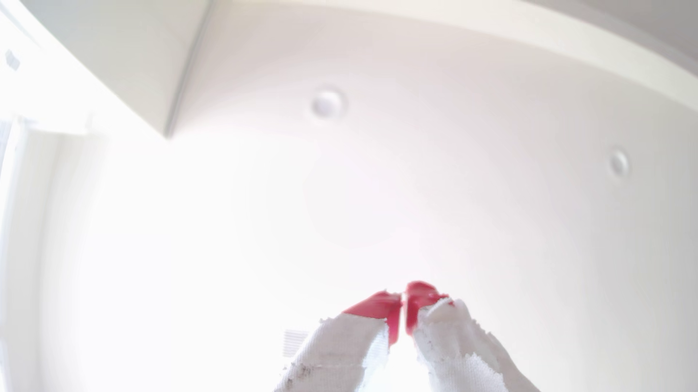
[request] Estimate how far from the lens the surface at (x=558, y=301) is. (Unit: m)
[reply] 0.636 metres
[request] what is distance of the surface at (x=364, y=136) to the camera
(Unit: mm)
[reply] 639 millimetres
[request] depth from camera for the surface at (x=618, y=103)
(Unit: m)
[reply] 0.659 metres
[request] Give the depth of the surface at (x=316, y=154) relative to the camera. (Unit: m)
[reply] 0.636 metres
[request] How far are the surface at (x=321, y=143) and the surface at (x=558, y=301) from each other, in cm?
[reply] 43.8 centimetres
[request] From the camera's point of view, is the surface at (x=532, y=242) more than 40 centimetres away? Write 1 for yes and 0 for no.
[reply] 1
